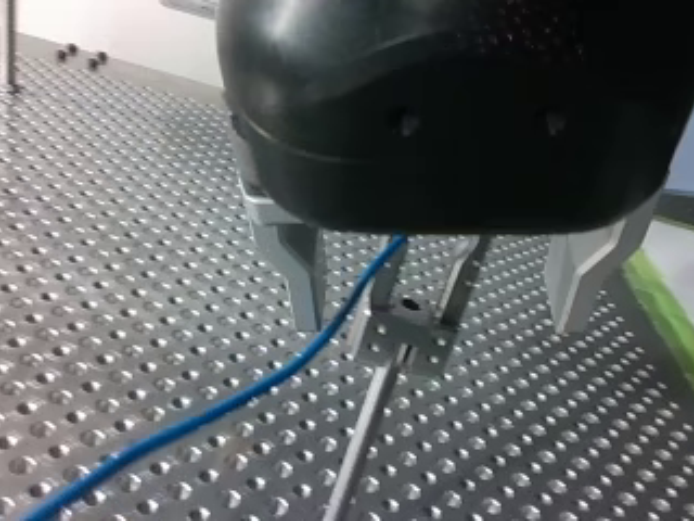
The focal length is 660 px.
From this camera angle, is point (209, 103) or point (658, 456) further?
point (209, 103)

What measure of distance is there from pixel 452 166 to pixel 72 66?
0.67m

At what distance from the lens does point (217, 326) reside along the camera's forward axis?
1.213 ft

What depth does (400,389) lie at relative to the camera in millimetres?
362

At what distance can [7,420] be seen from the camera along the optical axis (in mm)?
282

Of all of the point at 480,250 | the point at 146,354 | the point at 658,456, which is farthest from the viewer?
the point at 658,456

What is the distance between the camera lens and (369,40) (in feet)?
0.24

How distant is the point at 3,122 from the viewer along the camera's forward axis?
1.698ft

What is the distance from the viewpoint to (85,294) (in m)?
0.37

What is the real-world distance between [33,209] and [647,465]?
1.303 ft

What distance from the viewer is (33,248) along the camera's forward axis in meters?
0.39

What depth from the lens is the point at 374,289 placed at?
0.20 meters

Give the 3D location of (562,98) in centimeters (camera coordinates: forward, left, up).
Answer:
(7.5, -2.5, 1.9)

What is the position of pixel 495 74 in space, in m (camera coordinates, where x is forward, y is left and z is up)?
(0.074, -0.017, 0.021)

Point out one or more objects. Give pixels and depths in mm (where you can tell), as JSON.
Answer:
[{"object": "clip", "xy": [408, 326], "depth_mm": 197}, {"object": "blue cable", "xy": [252, 391]}]

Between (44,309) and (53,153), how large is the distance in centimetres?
19.0

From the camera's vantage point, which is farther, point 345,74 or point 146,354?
point 146,354

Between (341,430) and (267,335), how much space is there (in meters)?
0.08
